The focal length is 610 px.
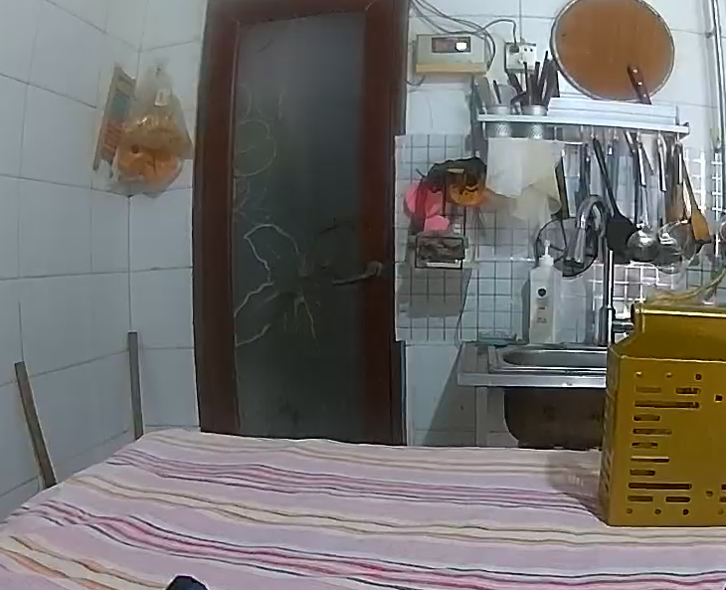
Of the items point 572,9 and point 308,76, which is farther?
point 308,76

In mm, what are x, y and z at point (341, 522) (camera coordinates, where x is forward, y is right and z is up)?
(432, -19, -166)

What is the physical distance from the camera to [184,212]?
189.3cm

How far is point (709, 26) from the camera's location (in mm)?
1580

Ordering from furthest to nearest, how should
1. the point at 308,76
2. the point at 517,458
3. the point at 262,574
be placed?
1. the point at 308,76
2. the point at 517,458
3. the point at 262,574

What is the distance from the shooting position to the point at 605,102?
161.9 cm

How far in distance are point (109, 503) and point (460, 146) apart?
58.10 inches

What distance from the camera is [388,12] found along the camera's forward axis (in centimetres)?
175.7

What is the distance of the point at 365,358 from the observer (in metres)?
1.801

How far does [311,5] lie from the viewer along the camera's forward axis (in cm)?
180.5

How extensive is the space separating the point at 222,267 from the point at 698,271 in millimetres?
1414

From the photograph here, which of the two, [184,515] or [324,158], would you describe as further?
[324,158]

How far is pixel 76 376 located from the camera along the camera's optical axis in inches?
63.61

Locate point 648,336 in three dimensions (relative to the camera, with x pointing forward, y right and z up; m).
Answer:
(0.474, 0.237, -0.029)

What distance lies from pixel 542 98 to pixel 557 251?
44.3 centimetres

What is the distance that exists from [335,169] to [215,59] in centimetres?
57.4

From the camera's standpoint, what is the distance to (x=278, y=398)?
1.868 m

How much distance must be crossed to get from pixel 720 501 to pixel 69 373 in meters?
1.629

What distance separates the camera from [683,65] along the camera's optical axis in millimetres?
1598

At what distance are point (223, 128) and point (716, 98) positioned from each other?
150.3cm

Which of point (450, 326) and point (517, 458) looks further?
point (450, 326)

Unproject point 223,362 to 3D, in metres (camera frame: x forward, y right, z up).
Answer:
(1.888, -0.439, -0.199)

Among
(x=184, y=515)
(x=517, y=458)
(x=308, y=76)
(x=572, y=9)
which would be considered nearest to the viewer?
(x=184, y=515)
